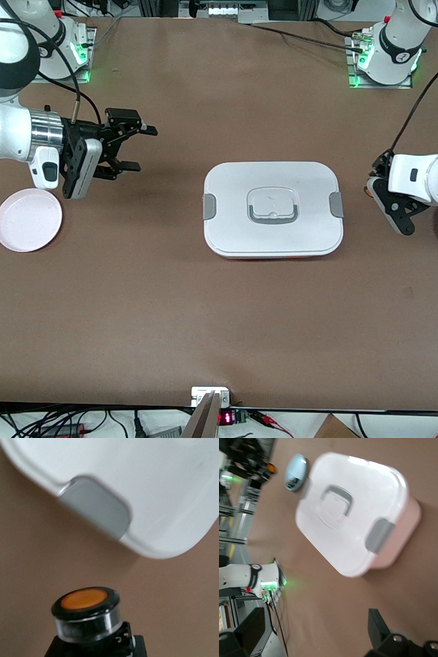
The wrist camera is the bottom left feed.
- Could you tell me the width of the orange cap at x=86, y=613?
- 3.2 cm
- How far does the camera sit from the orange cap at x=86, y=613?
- 12.9 cm
